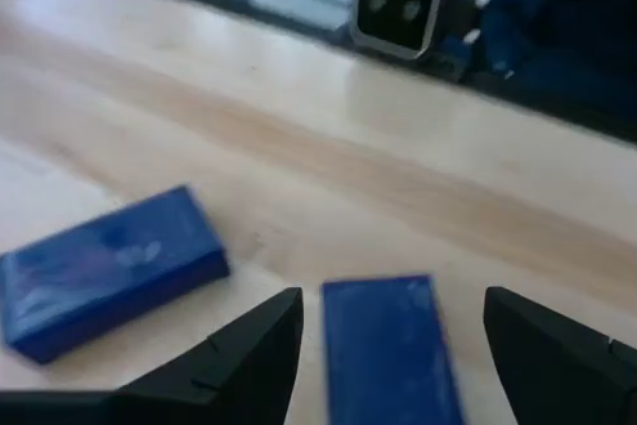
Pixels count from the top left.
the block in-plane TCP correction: 0.1 centimeters left / 1.5 centimeters down.
